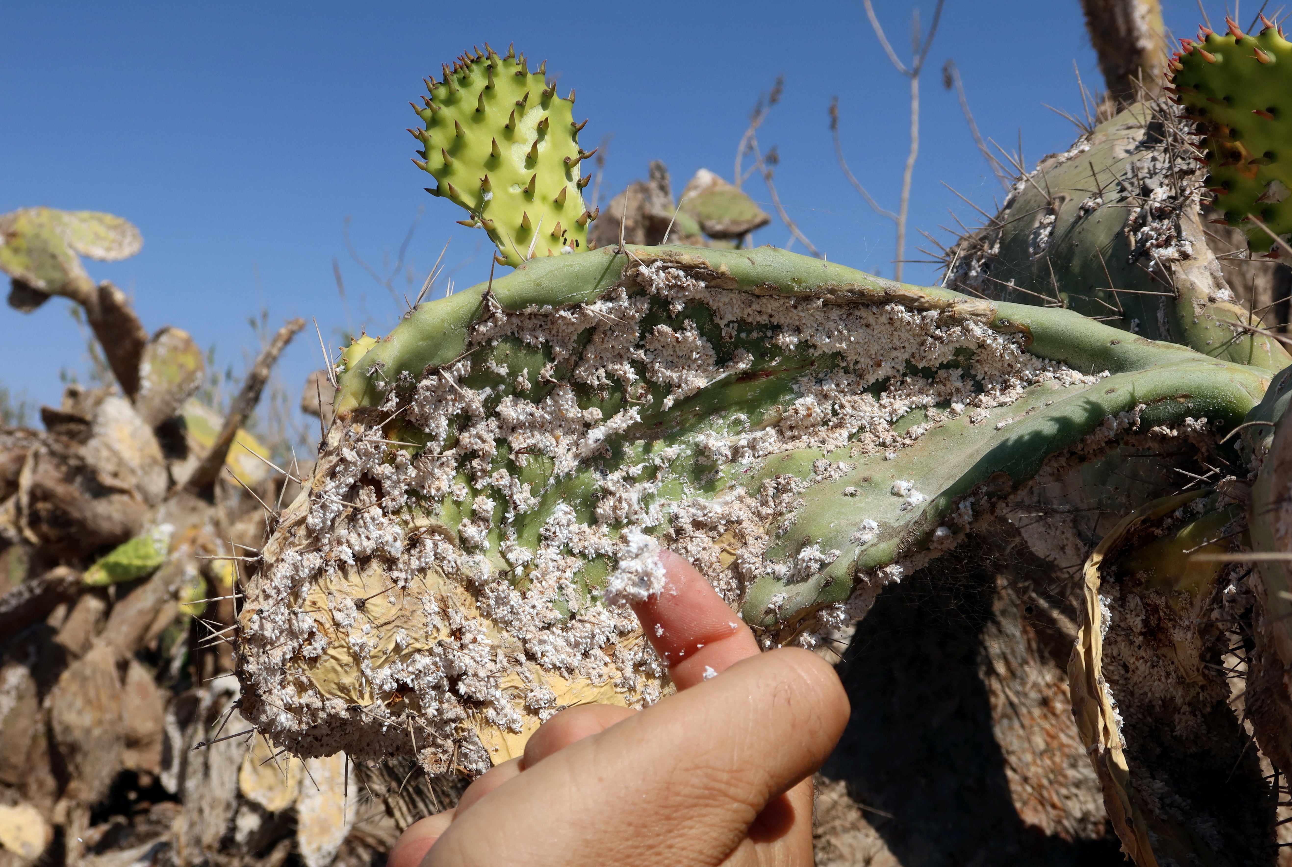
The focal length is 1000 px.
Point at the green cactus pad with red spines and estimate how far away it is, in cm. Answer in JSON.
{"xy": [507, 155], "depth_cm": 32.9}
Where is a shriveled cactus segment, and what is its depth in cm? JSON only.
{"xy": [644, 458], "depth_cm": 29.0}
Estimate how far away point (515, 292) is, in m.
0.258
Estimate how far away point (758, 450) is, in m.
0.295
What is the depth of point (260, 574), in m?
0.244
